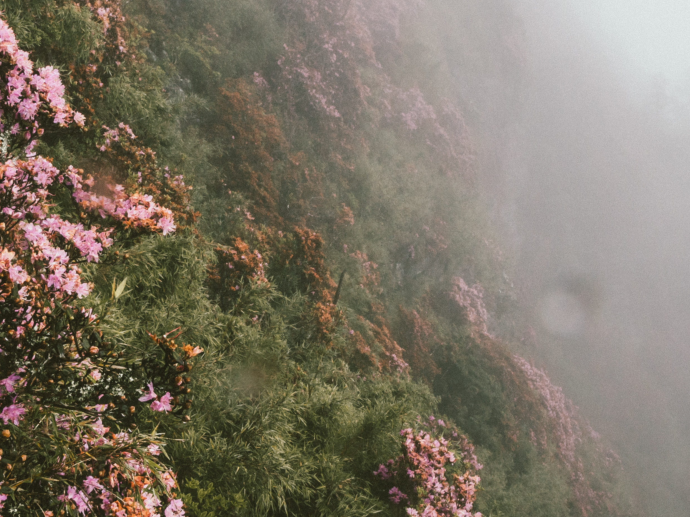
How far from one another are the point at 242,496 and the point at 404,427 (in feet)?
9.49

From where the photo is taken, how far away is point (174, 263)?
7.09 meters

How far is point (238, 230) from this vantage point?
10.8 metres

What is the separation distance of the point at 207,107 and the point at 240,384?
24.1ft

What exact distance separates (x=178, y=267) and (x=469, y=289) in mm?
14455

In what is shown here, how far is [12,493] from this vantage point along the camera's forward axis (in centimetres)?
305

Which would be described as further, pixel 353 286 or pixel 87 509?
pixel 353 286

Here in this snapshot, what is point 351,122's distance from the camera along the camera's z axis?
17.6 metres

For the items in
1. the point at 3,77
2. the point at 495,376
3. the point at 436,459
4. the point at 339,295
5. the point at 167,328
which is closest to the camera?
the point at 3,77

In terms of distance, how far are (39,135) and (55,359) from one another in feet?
6.78

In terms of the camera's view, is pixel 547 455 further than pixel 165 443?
Yes

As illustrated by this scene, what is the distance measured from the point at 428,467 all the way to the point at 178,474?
3.05 m

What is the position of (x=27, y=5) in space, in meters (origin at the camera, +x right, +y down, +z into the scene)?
(-4.01, -3.20, 7.09)

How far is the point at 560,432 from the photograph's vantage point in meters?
18.7

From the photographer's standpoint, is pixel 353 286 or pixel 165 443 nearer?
pixel 165 443

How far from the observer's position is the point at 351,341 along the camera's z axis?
11.4 metres

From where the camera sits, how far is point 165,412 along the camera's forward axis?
144 inches

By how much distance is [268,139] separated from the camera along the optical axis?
527 inches

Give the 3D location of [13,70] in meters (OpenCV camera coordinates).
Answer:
(-2.28, -1.30, 3.92)

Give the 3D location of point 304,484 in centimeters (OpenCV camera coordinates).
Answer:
(-44, 224, 665)

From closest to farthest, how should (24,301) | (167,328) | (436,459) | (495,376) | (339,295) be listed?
(24,301) → (167,328) → (436,459) → (339,295) → (495,376)

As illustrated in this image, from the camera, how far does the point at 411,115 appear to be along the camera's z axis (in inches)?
857

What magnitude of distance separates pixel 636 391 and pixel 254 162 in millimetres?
26783
